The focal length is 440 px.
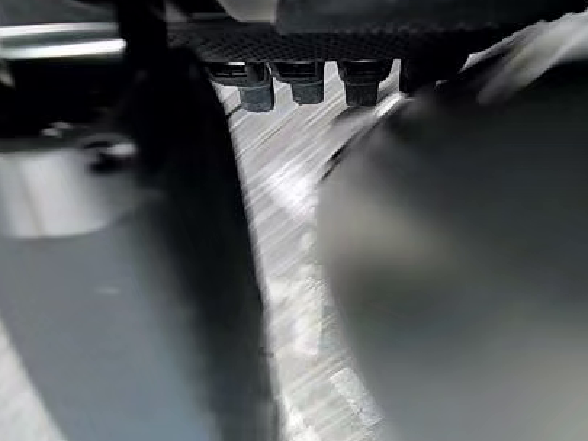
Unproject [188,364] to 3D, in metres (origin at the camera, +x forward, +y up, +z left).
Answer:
(0.056, -0.017, 0.013)

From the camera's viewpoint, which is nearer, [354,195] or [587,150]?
[587,150]

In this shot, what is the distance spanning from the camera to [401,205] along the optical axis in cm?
6.3

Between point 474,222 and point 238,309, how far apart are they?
3.3 cm

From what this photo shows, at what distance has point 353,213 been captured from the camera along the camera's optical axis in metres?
0.069

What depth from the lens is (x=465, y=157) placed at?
0.062 meters

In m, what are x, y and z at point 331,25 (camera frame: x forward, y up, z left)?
(0.057, 0.026, -0.005)

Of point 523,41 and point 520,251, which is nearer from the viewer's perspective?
point 520,251

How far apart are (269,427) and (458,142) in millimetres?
53

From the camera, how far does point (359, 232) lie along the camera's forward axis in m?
0.066

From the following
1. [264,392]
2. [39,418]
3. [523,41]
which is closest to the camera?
[264,392]

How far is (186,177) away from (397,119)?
0.045 m

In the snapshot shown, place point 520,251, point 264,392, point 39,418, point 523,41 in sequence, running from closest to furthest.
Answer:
point 520,251, point 264,392, point 523,41, point 39,418

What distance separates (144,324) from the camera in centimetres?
5.1

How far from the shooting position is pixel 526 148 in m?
0.057

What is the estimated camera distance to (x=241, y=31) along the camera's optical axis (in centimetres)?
6.6

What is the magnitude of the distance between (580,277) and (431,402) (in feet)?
0.068

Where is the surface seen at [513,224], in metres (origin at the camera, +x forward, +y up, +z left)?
(0.052, 0.000, -0.027)

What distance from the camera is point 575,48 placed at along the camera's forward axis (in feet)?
0.234

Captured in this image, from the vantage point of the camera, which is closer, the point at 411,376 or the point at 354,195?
the point at 411,376

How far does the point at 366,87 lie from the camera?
0.125 meters

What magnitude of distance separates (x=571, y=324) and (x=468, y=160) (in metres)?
0.027
